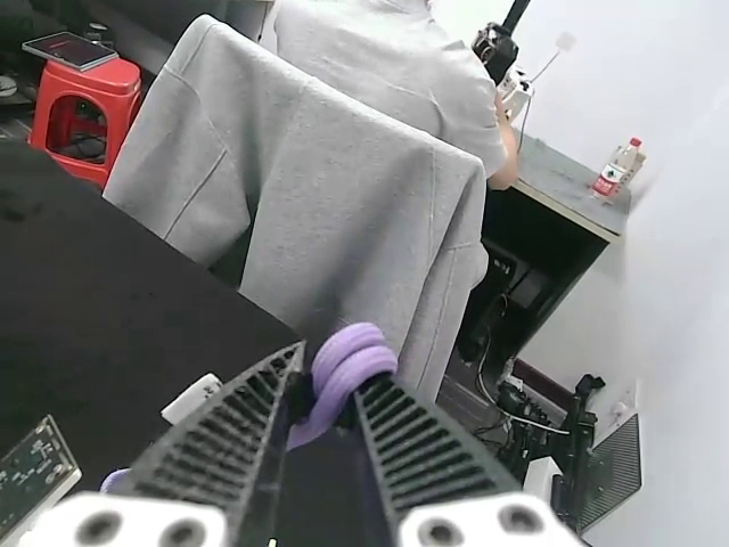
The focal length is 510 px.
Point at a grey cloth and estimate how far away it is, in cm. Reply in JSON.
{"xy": [360, 207], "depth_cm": 75.9}
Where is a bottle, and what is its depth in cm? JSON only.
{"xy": [621, 164], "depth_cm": 177.3}
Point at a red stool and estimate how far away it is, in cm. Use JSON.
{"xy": [109, 86], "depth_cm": 163.0}
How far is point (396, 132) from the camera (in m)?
0.701
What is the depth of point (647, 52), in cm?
175.4
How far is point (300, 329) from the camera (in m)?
0.882
